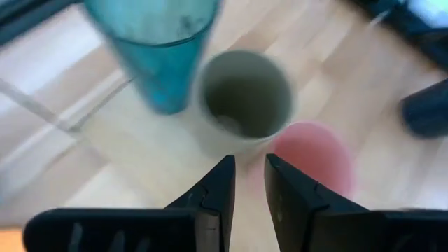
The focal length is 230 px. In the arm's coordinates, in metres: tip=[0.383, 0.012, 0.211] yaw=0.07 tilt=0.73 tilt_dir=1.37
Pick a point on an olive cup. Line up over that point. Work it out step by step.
Olive cup: pixel (245, 98)
Going straight down, the gripper lands at: (197, 195)
Gap right in the picture ≈ 0.032 m
Gap up in the picture ≈ 0.091 m
Picture right, in the arm's axes = (cos(yaw), sin(yaw)) = (cos(0.07), sin(0.07)) = (0.998, 0.070)
Picture up, in the arm's axes = (-sin(yaw), cos(yaw)) = (-0.070, 0.998)
Move = gap right × picture right + gap up × picture up = 0.032 × (0.998, 0.070) + 0.091 × (-0.070, 0.998) = (0.026, 0.093) m
Target = tip + move = (0.383, 0.012) + (0.026, 0.093) = (0.409, 0.105) m
Distance to move = √(0.026² + 0.093²) = 0.097 m
Lined up to begin with (within 0.02 m)? 0.097 ≥ 0.02, so no
